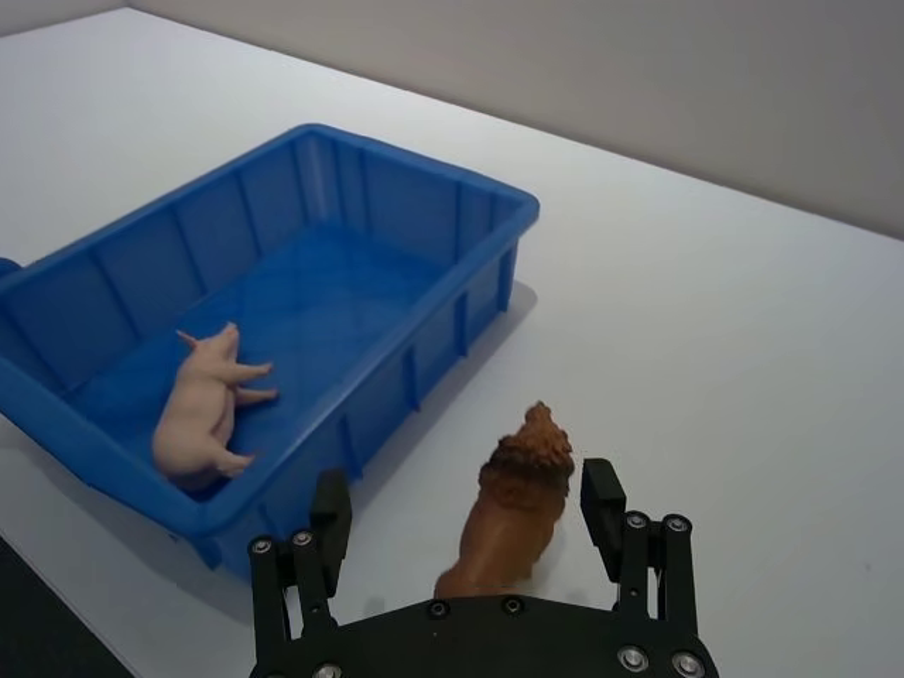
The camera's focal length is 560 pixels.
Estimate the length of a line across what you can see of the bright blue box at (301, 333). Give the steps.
True span ≈ 17.7 cm
Opposite edges: (152, 203), (401, 421)
Span in the image = sqrt((401 - 152)^2 + (421 - 203)^2) = 331 px
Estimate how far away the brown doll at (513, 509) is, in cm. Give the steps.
True span ≈ 2.9 cm
Opposite edges: (480, 496), (554, 526)
Span in the image = sqrt((554 - 480)^2 + (526 - 496)^2) = 80 px
Depth = focal length * true span / span in the image = 560 * 2.9 / 80 = 20.3 cm
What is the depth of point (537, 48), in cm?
49.5
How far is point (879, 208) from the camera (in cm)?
41.6
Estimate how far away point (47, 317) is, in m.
0.27
